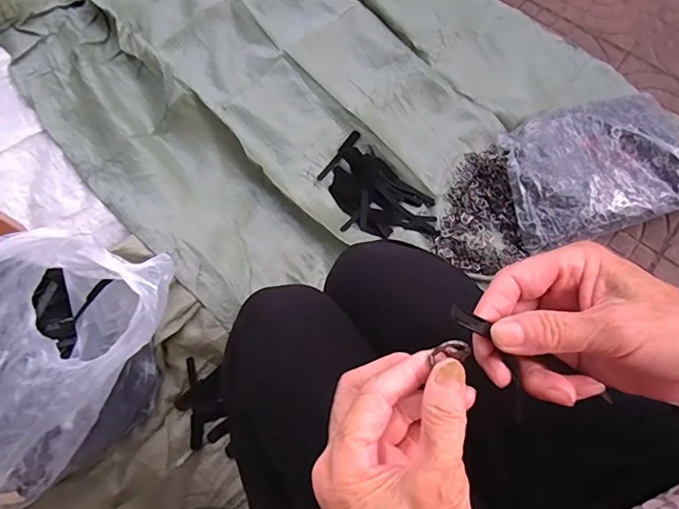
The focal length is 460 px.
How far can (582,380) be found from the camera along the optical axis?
0.245 metres

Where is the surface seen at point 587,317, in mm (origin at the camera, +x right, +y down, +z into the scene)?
(125, 32, 223)

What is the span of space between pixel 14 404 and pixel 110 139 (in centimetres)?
46.6

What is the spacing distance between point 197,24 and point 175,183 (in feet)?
1.204

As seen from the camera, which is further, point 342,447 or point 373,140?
point 373,140

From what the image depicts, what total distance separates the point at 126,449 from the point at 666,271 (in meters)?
0.906

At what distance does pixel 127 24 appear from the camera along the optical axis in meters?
0.898

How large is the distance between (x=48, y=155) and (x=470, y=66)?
31.26 inches

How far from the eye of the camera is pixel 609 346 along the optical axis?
217mm

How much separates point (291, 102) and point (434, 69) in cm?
28.8

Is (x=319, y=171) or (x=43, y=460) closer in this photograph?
(x=43, y=460)

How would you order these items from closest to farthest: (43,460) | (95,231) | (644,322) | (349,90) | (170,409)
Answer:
(644,322) → (43,460) → (170,409) → (95,231) → (349,90)

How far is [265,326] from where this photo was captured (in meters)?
0.411

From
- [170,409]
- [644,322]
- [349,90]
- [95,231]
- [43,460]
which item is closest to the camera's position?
[644,322]

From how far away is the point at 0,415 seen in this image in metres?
0.544

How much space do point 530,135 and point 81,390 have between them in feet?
2.497

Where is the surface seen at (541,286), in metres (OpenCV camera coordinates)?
(0.113, 0.018, 0.250)

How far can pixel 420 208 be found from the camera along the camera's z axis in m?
0.810

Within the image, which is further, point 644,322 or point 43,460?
point 43,460

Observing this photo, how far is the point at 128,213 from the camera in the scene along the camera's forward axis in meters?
0.777

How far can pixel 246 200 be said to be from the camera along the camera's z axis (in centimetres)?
81.4

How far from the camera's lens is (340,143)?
85.5 cm

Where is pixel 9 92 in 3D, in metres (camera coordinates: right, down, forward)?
(-0.607, -0.300, 0.905)
